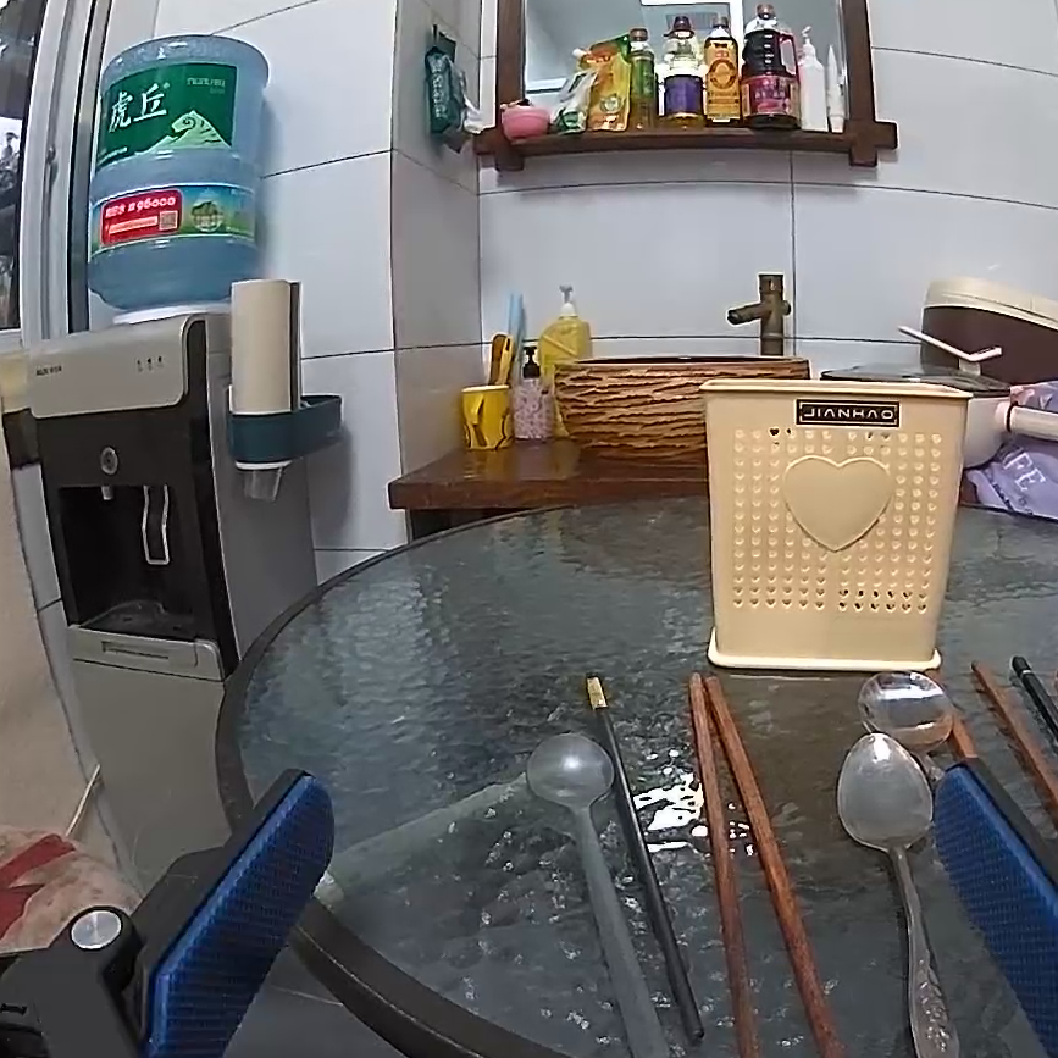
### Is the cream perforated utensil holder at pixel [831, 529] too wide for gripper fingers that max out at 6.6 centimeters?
Yes.

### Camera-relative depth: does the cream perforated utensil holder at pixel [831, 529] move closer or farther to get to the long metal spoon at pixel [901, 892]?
Closer.

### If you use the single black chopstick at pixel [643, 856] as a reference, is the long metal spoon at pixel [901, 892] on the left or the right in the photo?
Right.

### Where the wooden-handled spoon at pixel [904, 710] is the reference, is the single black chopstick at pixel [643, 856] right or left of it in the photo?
Left.

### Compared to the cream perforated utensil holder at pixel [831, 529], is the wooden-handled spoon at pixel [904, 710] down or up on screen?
Down.

